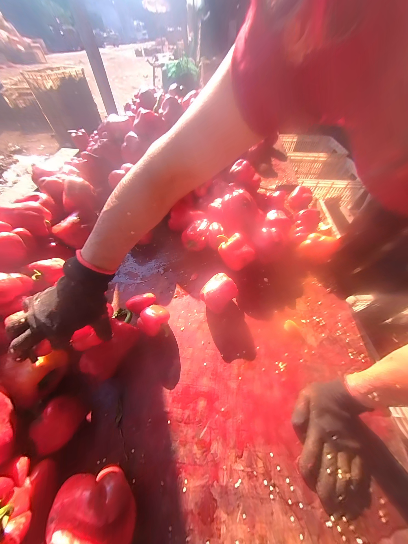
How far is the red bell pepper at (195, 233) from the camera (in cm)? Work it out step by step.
Edge pixels: (197, 219), (197, 252)
Actual span ~ 10.1 cm
Apparent span = 252 - 219 = 33 px
Focal length ~ 170 px
Depth = focal length * actual span / apparent span = 170 * 10.1 / 33 = 52.0 cm
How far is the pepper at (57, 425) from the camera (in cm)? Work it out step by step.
Edge pixels: (78, 398), (36, 452)
Actual span ~ 11.8 cm
Apparent span = sqrt((78 - 36)**2 + (452 - 398)**2) = 68 px
Depth = focal length * actual span / apparent span = 170 * 11.8 / 68 = 29.5 cm
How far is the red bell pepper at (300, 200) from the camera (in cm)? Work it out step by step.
Edge pixels: (298, 185), (298, 211)
Actual span ~ 10.3 cm
Apparent span = 211 - 185 = 26 px
Depth = focal length * actual span / apparent span = 170 * 10.3 / 26 = 67.3 cm
